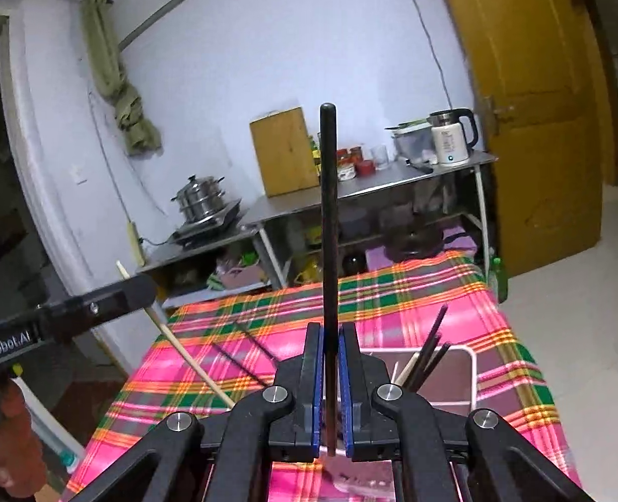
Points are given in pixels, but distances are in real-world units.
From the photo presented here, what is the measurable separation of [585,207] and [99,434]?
7.361 feet

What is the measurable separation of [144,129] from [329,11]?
124.8cm

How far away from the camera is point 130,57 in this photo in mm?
1437

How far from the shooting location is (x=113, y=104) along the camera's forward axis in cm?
144.3

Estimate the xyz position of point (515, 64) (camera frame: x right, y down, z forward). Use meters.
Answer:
(0.939, -0.880, 1.008)

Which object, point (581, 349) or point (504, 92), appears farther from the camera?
point (504, 92)

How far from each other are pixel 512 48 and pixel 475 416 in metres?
1.619

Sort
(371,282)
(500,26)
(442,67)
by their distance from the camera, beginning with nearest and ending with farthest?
(371,282) < (500,26) < (442,67)

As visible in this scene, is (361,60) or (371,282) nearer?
(371,282)

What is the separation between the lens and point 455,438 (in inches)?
2.38

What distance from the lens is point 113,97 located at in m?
1.417

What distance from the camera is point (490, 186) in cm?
131.3

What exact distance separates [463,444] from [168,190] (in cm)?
200.6

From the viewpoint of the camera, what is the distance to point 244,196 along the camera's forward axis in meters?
1.772

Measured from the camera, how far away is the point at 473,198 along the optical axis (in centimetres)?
143.6

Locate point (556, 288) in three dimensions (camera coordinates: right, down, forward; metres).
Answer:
(1.286, 0.192, 1.234)

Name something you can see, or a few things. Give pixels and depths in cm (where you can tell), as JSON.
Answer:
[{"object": "black chopstick", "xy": [329, 219]}, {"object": "white-rimmed container", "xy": [455, 369], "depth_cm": 23.7}]

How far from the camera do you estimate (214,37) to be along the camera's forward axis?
1404 millimetres
